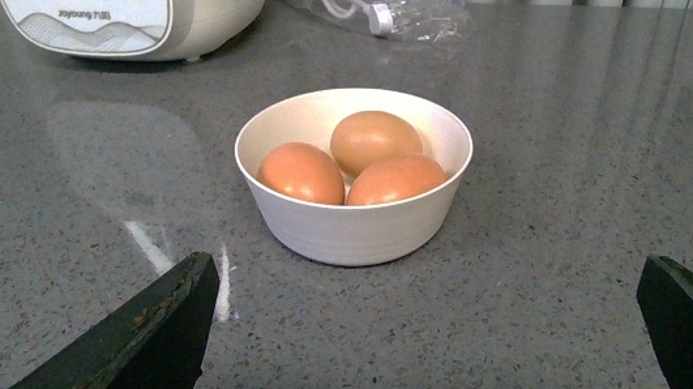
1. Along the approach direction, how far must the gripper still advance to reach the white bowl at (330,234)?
Roughly 10.3 cm.
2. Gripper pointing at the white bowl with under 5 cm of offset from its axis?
no
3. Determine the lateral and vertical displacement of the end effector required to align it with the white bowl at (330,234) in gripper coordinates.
Left by 2.8 cm, down by 7.5 cm.
